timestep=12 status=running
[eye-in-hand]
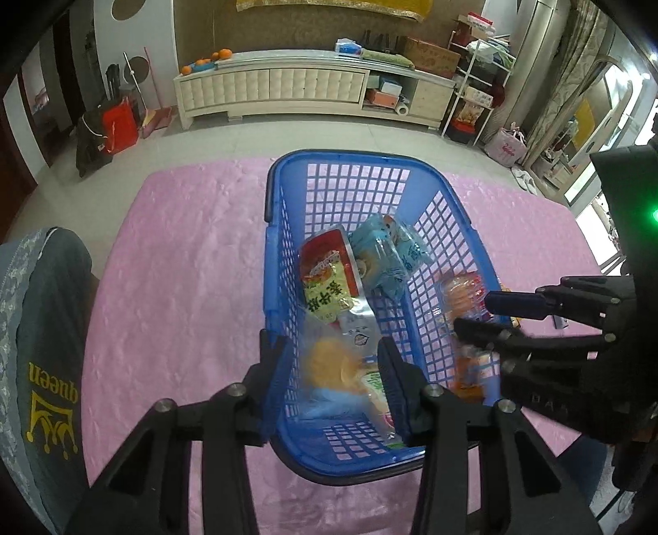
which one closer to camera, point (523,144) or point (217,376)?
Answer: point (217,376)
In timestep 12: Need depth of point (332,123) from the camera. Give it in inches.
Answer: approximately 50.9 inches
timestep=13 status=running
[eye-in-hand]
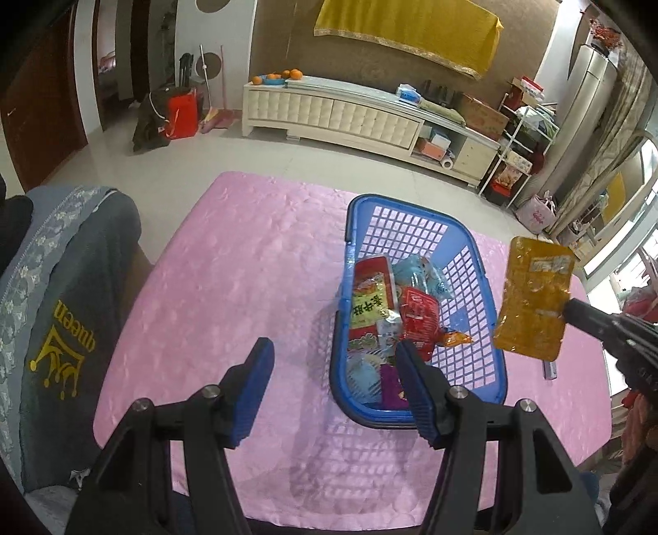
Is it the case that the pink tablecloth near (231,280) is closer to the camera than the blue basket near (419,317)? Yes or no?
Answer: no
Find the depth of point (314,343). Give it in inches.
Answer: approximately 12.3 inches
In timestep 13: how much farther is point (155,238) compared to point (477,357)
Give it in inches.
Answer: approximately 25.1 inches
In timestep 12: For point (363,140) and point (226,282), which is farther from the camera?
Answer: point (363,140)
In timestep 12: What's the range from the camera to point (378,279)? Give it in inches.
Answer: approximately 9.7 inches
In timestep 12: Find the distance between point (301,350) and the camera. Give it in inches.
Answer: approximately 9.2 inches
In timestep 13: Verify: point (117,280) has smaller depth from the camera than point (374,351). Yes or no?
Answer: no
